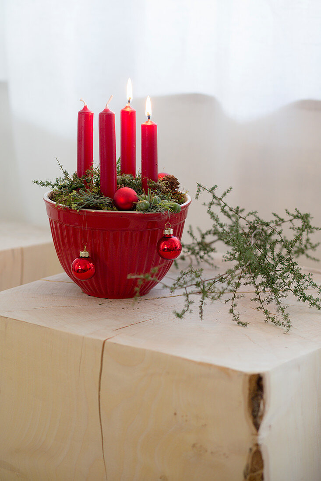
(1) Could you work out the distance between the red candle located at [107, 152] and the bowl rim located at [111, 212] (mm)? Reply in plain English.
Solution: ~86 millimetres
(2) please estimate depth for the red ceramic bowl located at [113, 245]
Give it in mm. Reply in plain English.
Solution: I'd say 969 millimetres.
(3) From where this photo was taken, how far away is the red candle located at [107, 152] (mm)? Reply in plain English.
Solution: About 972 millimetres.
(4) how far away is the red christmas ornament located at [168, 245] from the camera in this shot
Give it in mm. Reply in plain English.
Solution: 961 millimetres from the camera.
